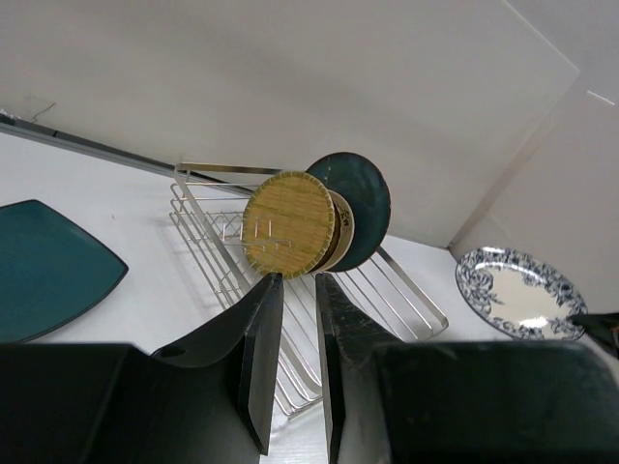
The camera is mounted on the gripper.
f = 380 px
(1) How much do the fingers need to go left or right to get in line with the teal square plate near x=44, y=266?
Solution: Left by 30.8 centimetres
